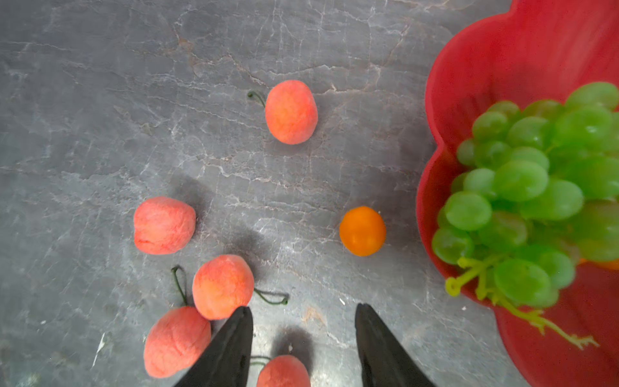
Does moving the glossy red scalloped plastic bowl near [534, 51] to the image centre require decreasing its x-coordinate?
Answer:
Yes
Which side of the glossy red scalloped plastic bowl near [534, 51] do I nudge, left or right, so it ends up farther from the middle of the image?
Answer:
Left
